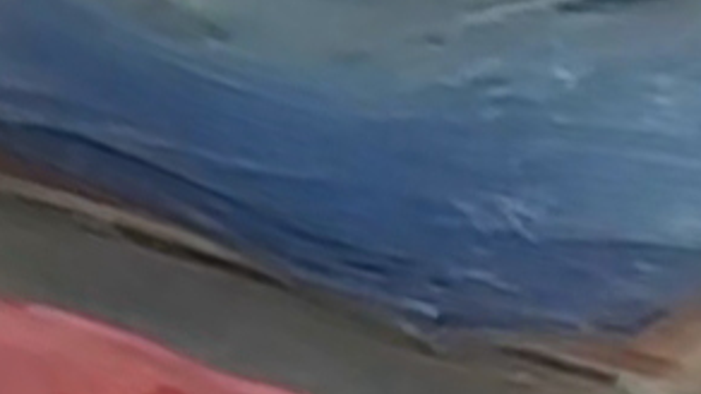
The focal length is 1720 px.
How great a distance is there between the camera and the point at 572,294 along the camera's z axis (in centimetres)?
57.4

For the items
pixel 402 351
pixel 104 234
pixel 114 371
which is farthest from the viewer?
pixel 104 234

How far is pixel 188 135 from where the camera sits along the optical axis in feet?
2.028

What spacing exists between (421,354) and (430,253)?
0.033 metres

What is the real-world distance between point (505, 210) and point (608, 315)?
5.7 centimetres

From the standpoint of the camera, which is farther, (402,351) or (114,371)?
(402,351)

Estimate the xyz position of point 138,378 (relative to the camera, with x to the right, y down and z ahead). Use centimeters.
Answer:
(-6.4, 5.5, 51.8)

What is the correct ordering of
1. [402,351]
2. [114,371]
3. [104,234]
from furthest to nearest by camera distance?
[104,234], [402,351], [114,371]

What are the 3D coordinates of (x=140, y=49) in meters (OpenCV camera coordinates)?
(-0.076, -0.054, 0.618)

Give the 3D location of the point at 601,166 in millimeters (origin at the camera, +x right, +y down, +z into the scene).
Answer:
(78, -10, 547)

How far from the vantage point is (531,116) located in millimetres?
549

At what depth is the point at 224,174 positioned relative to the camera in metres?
0.615

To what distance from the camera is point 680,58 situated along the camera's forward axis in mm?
564

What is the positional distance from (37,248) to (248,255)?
0.272ft

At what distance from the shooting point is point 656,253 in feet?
1.864

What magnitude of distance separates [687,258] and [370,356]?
108 mm

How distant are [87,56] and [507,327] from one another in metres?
0.185

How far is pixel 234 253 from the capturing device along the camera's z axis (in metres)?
0.622

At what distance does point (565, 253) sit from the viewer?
56.1 cm

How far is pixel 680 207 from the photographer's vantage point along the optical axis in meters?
0.558

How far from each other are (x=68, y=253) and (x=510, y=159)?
0.179 m

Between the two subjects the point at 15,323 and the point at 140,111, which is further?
the point at 140,111

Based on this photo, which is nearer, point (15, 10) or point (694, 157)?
point (694, 157)
